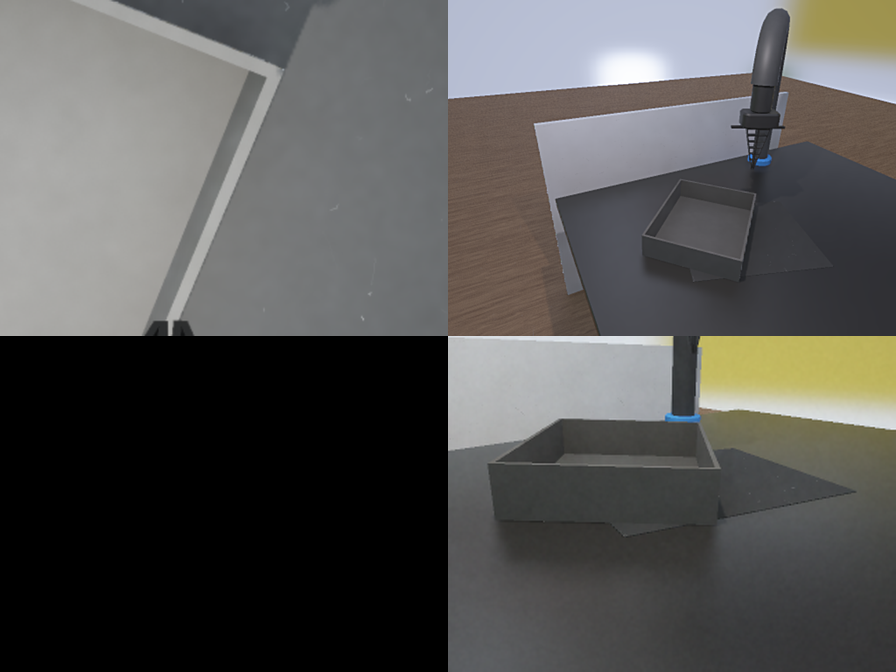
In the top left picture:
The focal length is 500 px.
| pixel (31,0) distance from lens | 241 millimeters |
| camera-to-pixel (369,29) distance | 258 millimeters |
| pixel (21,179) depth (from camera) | 265 millimeters |
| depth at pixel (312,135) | 271 millimeters |
